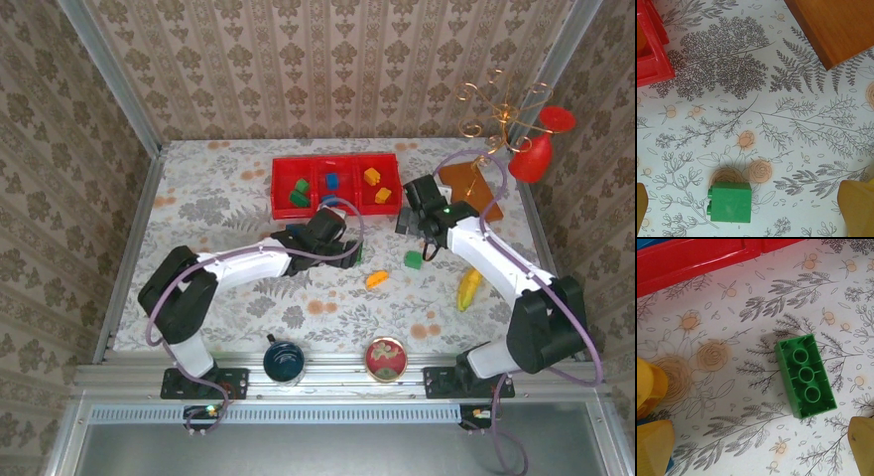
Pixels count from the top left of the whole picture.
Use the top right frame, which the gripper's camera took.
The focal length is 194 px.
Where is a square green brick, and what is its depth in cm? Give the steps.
Position in the image: (729, 202)
Opposite edges: (709, 201), (751, 203)
Apparent span = sqrt((751 - 709)**2 + (203 - 201)**2) = 42 px
Real span ~ 4.0 cm
Distance = focal length * real span / apparent span = 194 * 4.0 / 42 = 18.5 cm
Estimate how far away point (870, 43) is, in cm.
22.5
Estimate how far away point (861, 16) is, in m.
0.23
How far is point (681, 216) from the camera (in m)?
0.21
